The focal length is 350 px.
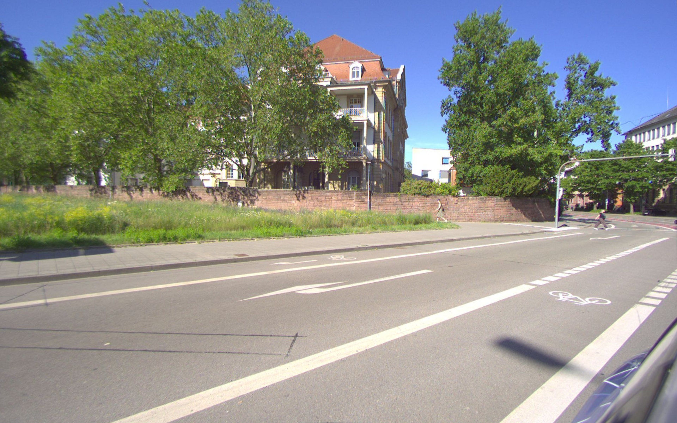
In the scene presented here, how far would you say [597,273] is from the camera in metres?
8.37

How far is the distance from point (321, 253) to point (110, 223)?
23.4ft

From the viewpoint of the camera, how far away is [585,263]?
9.73 meters

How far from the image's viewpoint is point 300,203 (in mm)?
31144

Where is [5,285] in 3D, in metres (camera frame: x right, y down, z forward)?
(-5.99, 1.37, 6.38)

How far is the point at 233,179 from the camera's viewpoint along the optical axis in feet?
224

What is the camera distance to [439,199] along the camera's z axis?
1076 inches

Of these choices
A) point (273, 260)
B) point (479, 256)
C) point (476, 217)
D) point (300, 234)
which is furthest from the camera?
point (476, 217)

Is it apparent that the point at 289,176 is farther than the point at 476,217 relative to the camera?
Yes

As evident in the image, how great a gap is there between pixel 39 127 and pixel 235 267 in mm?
48057

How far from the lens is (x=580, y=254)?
11681 millimetres

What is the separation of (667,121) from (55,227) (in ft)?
333

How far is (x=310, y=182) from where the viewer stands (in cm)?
4582

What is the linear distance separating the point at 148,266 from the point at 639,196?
9407 cm

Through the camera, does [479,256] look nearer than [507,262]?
No

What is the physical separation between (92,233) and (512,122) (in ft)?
108

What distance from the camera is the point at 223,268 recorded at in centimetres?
835

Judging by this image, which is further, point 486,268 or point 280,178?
point 280,178

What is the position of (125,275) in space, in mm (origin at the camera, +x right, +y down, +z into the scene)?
(-4386, 1376, 7357)

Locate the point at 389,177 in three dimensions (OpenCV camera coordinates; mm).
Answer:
(7811, -4106, 49079)

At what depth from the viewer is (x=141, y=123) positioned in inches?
1432

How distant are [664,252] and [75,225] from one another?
19727 millimetres

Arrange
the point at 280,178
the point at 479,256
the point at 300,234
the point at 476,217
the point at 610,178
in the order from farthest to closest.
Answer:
1. the point at 610,178
2. the point at 280,178
3. the point at 476,217
4. the point at 300,234
5. the point at 479,256
